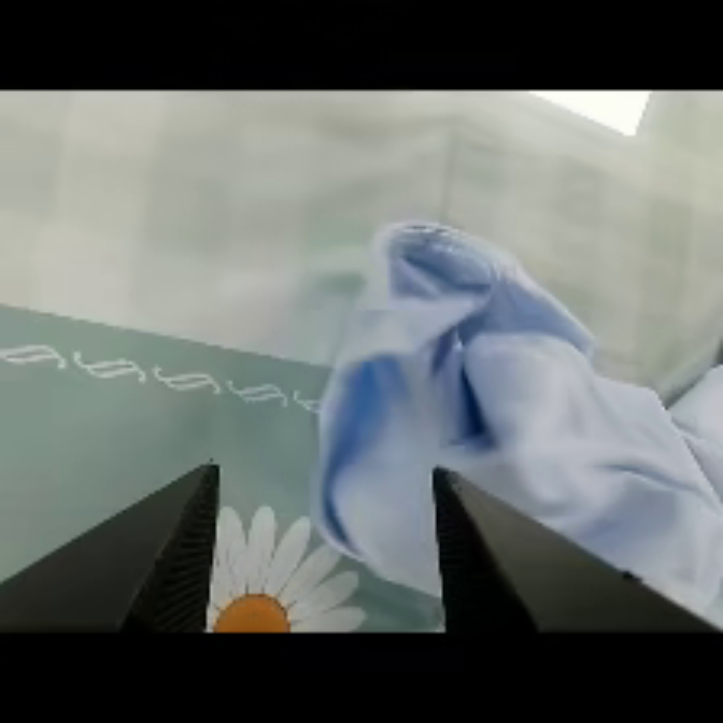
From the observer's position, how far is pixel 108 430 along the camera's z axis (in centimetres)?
33.3

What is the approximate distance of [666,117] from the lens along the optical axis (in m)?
0.511

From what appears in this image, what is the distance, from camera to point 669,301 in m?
0.500

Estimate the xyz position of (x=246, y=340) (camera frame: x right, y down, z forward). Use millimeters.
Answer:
(-42, -16, 365)

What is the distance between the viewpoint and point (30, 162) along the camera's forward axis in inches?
12.76

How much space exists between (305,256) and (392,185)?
0.066 meters

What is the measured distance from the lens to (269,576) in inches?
14.25

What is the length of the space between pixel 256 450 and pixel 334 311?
8.0 cm

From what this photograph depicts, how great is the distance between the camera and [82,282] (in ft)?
1.087

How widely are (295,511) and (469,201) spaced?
0.196m

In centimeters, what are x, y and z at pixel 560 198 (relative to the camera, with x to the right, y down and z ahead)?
(13.3, -10.5, 46.2)

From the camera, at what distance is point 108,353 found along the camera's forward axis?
335 millimetres

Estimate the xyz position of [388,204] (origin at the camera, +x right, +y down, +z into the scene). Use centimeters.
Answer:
(2.7, -8.9, 40.6)

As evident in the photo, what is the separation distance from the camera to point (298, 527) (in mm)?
371

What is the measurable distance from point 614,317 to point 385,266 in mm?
165

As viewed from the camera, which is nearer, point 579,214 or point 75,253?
point 75,253

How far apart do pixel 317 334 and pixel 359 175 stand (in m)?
0.086

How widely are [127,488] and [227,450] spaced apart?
4.8 centimetres

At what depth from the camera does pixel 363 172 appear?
400 mm
